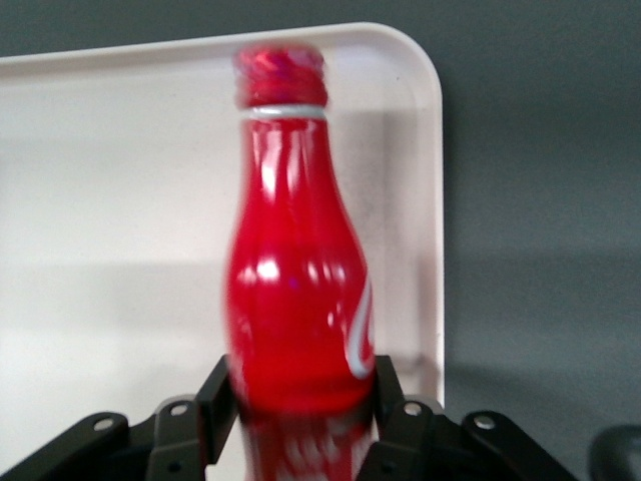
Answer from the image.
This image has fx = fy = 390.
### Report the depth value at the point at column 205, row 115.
Somewhere near 19.6 centimeters.

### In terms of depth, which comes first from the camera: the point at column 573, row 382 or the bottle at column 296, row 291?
The bottle at column 296, row 291 is closer.

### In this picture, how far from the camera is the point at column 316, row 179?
I'd say 12.1 centimeters.

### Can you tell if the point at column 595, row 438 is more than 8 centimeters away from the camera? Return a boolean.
true

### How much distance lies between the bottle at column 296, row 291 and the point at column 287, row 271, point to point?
Best guess: 0.7 centimeters.

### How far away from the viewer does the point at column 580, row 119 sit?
The point at column 580, row 119 sits about 17.1 centimeters away.

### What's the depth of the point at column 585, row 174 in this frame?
The depth is 17.1 centimeters.

